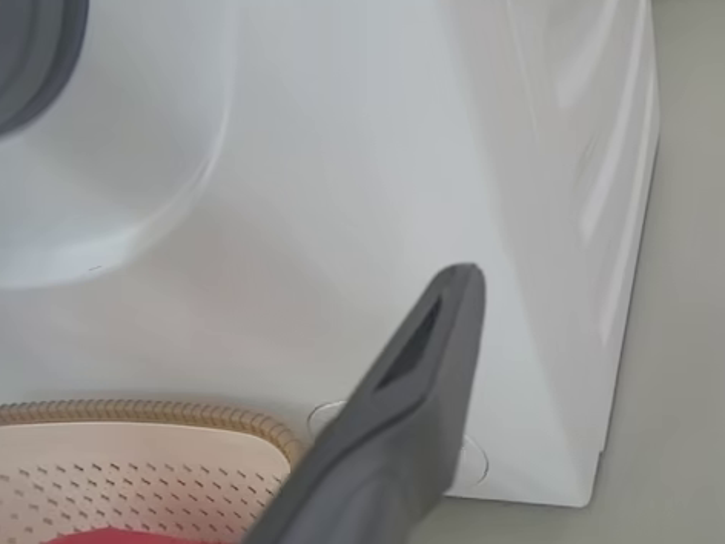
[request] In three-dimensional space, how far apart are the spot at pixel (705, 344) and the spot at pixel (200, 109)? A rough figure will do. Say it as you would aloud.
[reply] forty-one centimetres
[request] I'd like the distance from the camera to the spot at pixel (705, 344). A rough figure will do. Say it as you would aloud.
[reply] fifty-six centimetres
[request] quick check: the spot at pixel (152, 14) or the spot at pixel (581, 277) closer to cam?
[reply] the spot at pixel (152, 14)
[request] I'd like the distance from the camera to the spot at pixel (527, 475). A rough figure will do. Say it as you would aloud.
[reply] forty-six centimetres
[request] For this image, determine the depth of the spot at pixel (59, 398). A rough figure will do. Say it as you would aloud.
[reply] fifty-eight centimetres
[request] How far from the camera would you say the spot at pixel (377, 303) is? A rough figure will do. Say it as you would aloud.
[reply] thirty-nine centimetres
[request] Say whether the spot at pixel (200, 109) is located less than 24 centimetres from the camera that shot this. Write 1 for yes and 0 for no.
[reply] 0
